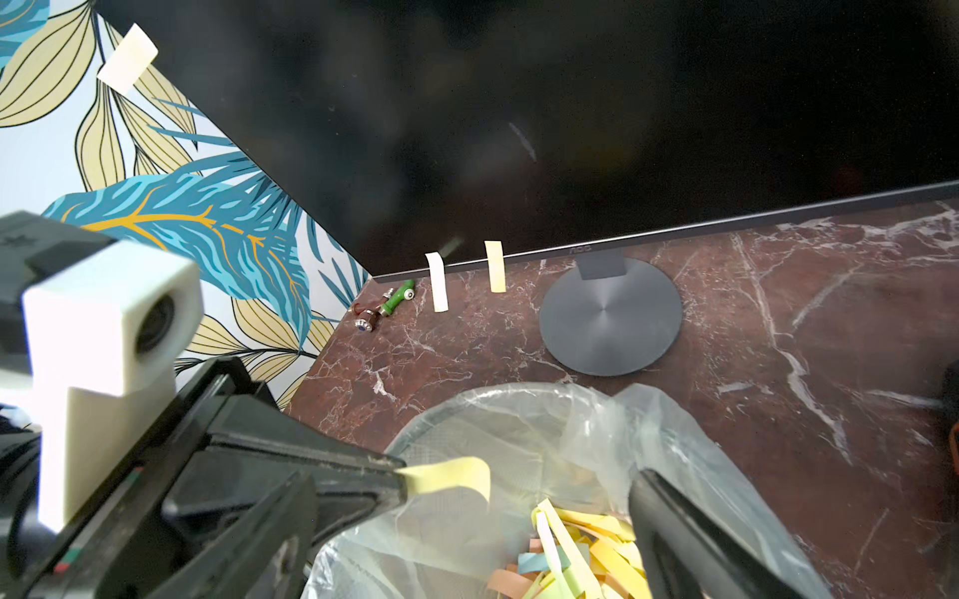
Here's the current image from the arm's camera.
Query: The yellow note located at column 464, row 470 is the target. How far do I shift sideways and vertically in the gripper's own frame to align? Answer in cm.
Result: 0.4cm to the left, 3.4cm down
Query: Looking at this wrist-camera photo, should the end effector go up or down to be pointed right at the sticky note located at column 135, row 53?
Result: Up
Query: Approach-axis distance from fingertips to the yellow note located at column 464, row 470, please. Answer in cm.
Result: 3.0cm
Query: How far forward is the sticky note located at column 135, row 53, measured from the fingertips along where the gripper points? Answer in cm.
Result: 27.7cm
